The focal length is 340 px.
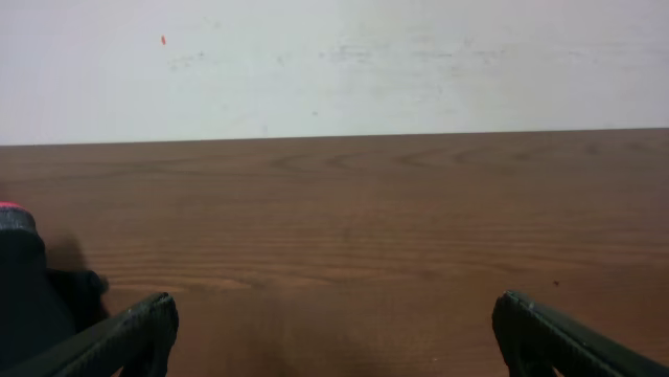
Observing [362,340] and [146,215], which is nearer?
[362,340]

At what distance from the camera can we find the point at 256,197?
44.5cm

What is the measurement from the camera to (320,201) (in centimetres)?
43.8

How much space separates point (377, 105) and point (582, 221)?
34.7 centimetres

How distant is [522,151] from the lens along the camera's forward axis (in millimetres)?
567

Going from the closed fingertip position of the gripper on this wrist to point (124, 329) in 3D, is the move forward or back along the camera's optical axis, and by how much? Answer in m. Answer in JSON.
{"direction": "back", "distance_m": 0.022}

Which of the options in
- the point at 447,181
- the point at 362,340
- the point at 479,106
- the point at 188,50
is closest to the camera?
the point at 362,340

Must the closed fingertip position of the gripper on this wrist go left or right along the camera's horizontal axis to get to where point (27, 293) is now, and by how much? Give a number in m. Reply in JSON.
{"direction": "left", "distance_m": 0.212}

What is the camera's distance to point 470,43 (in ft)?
1.814

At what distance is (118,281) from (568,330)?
0.364 meters

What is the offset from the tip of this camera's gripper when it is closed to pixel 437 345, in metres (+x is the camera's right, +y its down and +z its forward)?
(0.080, 0.089, 0.171)

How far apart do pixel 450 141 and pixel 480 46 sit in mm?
162

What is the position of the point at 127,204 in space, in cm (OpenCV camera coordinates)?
(-26.9, 1.9, 43.2)

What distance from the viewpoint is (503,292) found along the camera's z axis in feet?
1.020

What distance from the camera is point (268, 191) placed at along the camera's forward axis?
0.458 m

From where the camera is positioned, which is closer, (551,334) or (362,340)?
(551,334)

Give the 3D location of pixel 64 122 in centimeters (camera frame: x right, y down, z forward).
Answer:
(-46.6, -11.5, 57.3)

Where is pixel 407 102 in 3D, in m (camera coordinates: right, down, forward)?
(0.123, -0.153, 0.595)

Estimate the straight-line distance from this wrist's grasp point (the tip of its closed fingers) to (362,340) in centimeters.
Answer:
19.5

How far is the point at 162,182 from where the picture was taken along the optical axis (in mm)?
477

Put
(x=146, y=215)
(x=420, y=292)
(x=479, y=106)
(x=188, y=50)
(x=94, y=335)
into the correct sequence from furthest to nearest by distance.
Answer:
(x=479, y=106) → (x=188, y=50) → (x=146, y=215) → (x=420, y=292) → (x=94, y=335)

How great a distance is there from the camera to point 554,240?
37.3 cm

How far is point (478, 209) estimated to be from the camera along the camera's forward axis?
16.68 inches

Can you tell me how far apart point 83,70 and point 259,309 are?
0.507m

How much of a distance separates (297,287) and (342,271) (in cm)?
4.7

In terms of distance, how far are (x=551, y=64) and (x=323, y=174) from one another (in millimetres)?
442

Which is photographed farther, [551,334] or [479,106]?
[479,106]
